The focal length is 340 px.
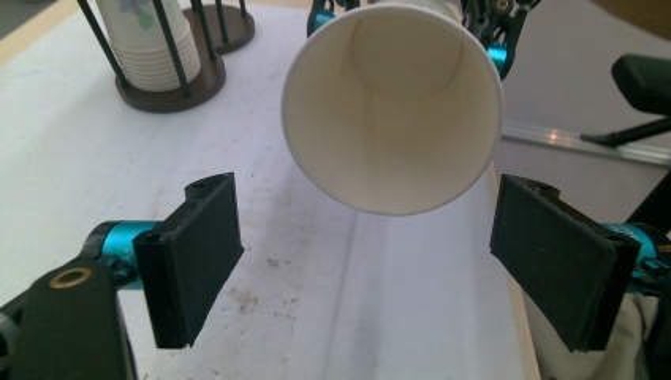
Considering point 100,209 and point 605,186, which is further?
point 605,186

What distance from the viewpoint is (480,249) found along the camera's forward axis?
25.3cm

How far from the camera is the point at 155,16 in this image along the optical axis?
280mm

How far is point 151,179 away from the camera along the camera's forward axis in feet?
0.92

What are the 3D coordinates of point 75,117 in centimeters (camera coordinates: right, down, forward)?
(-24.5, -6.8, 32.0)

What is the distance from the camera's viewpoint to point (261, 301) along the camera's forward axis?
0.727 feet

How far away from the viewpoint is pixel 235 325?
21.2 cm

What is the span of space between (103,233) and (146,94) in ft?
0.97

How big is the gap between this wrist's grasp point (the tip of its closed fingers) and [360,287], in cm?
13.1

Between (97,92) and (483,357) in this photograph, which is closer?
(483,357)

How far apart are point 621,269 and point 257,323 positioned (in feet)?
0.63

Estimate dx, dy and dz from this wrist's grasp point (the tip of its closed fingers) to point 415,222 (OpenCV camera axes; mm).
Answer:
(52, 18, 152)

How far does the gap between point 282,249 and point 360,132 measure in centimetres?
12.0

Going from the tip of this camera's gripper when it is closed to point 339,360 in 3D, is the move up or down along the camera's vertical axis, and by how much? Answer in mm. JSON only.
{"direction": "down", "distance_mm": 93}

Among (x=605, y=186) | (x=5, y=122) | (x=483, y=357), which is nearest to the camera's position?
(x=483, y=357)

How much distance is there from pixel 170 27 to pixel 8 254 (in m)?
0.20

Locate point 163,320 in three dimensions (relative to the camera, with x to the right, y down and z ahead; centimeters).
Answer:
(-3.7, 2.8, 7.3)

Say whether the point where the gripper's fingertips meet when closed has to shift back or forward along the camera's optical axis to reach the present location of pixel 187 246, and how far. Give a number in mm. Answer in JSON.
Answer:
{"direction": "back", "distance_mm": 38}

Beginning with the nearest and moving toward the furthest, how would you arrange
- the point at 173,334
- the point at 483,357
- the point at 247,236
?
1. the point at 173,334
2. the point at 483,357
3. the point at 247,236

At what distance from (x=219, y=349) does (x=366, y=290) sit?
0.319 ft

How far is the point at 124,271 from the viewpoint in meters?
0.07

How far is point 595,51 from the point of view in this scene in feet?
3.71

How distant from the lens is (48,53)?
381 mm

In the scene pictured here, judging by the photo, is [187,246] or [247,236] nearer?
[187,246]

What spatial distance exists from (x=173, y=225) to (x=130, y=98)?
312mm

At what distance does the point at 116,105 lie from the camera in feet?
1.10

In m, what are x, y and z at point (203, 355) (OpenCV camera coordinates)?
(-0.077, 0.097, 0.200)
